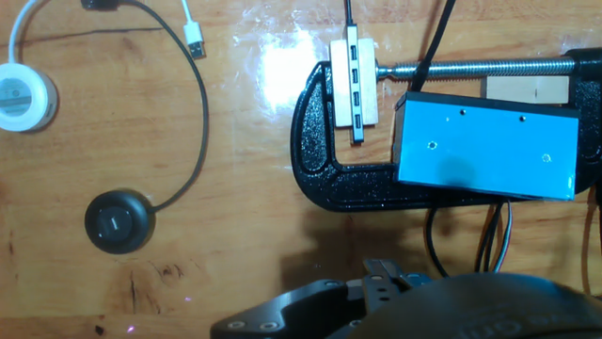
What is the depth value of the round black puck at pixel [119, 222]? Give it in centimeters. about 39.3 centimeters
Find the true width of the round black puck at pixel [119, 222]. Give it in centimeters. about 6.1 centimeters
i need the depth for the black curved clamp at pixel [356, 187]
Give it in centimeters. about 40.0 centimeters
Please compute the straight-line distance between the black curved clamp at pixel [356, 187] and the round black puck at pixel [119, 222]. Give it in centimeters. about 22.1 centimeters
